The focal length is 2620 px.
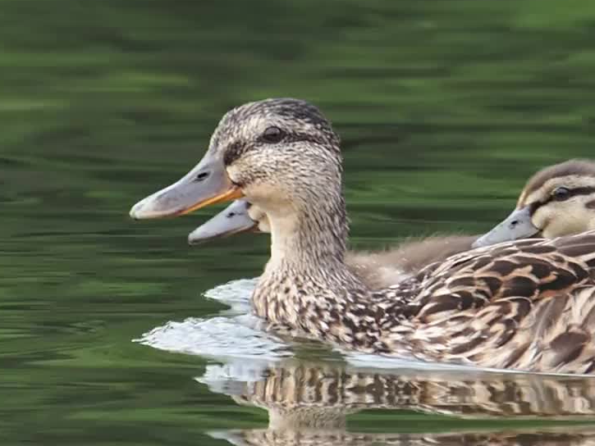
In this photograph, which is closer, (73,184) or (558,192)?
(558,192)

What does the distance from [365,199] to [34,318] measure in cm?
309

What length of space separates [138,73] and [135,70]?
99 mm

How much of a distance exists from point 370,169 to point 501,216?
1504 millimetres

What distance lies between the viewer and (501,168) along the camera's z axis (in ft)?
45.5

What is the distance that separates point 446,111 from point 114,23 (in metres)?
4.14

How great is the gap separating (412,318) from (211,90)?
21.2ft

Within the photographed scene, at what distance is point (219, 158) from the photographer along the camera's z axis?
11.0 meters

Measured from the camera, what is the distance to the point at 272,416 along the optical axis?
915 cm

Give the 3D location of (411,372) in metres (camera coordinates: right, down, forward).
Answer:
(0.44, 0.57, 10.04)

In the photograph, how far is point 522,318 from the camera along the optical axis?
1007cm

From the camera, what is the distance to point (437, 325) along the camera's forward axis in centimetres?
1028

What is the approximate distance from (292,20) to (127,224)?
640 cm

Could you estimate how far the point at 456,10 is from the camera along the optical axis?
19206 mm

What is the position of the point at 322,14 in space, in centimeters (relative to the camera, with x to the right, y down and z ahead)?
(19, -153, 1914)

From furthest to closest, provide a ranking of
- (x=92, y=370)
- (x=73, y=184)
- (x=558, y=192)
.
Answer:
(x=73, y=184) > (x=558, y=192) > (x=92, y=370)

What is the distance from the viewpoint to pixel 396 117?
15465 millimetres

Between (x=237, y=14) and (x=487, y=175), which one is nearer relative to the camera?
(x=487, y=175)

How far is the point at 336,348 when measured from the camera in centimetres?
1073

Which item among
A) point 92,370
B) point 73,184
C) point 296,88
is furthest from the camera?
point 296,88

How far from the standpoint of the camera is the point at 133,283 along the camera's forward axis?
453 inches

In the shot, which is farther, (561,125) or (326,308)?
(561,125)

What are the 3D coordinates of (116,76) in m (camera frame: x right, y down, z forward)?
(-1.18, -0.96, 17.15)
